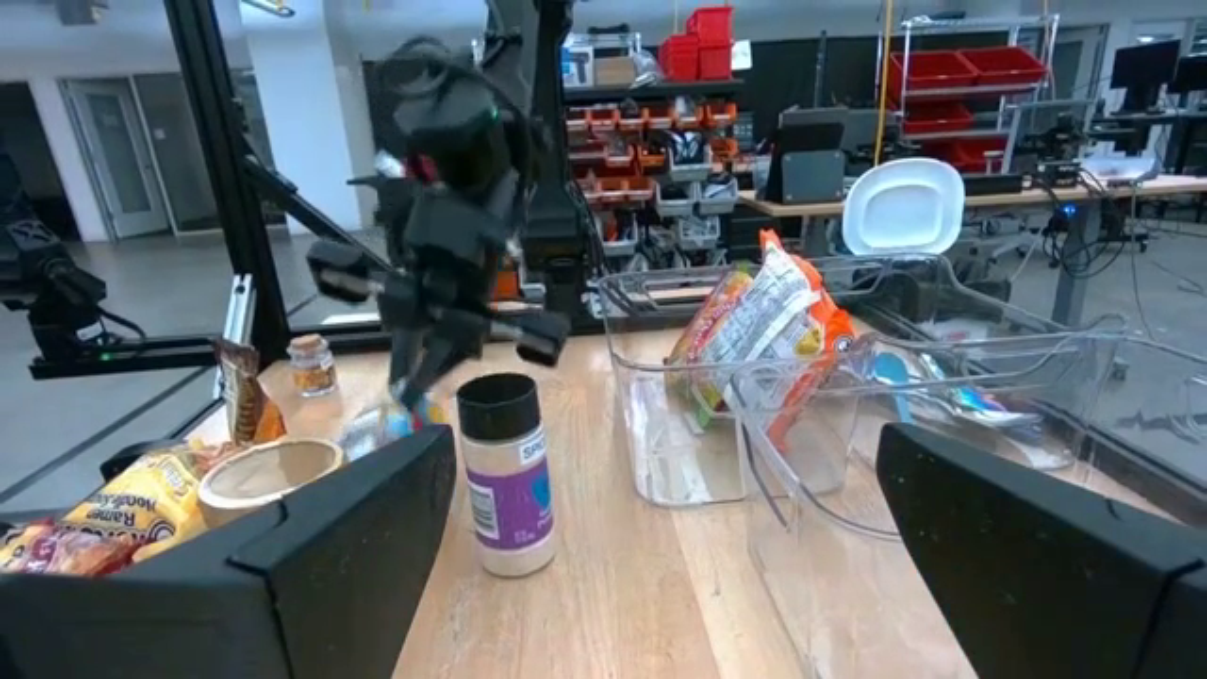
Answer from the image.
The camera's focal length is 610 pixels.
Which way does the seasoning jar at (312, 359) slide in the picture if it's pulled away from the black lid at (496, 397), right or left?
left
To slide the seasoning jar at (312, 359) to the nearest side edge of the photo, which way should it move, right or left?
left
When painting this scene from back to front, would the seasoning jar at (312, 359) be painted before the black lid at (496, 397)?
yes
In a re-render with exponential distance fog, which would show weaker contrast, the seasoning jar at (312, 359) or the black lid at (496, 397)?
the seasoning jar
